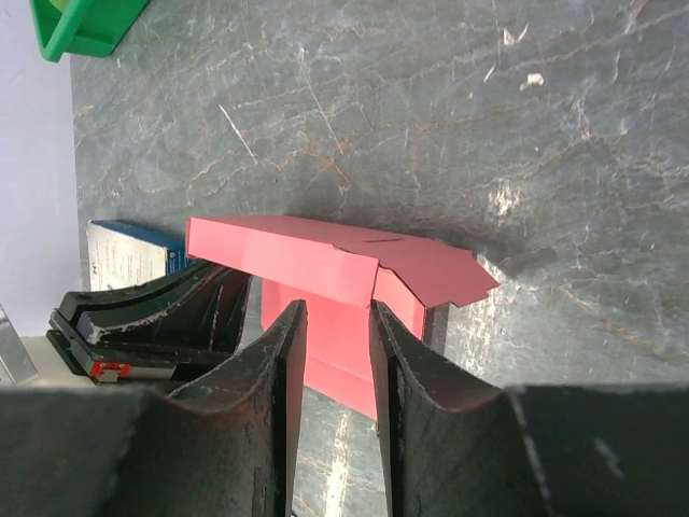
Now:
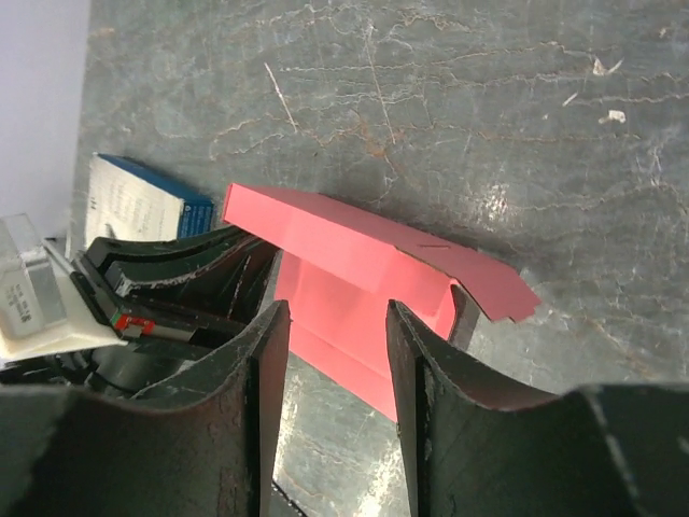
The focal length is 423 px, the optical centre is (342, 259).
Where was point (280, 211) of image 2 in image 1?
[231, 236]
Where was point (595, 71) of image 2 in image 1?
[506, 41]
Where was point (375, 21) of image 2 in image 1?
[304, 43]
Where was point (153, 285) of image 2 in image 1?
[124, 329]
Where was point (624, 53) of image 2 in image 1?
[528, 18]
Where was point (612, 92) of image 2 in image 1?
[525, 57]
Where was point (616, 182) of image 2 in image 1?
[549, 143]
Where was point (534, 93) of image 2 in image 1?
[456, 75]
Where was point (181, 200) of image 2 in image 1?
[164, 249]
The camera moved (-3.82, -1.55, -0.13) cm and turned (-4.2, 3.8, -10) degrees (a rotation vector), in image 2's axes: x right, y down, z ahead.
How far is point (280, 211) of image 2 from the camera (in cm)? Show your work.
Same point in image 1: (231, 236)
Lens distortion: small
Corrected for the turn = (231, 236) rotated by (4.2, -3.8, 10) degrees = (208, 182)
Disparity in x = 208 - 280 = -72 px
Pixels from centre = 208 - 342 = -134 px
Depth = (focal length × move right - pixels from centre × move ahead) / disparity = (423 × (-3.82) - (-134) × (-0.13)) / (-72) = (-1615.86 - 17.42) / (-72) = -1633.28 / (-72) = 22.7 cm
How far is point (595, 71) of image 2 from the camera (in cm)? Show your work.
Same point in image 1: (506, 41)
Lens distortion: small
Corrected for the turn = (506, 41) rotated by (4.2, -3.8, 10) degrees = (518, 37)
Disparity in x = 518 - 595 = -77 px
Pixels from centre = 518 - 342 = 176 px
Depth = (focal length × move right - pixels from centre × move ahead) / disparity = (423 × (-3.82) - 176 × (-0.13)) / (-77) = (-1615.86 - (-22.88)) / (-77) = -1592.98 / (-77) = 20.7 cm
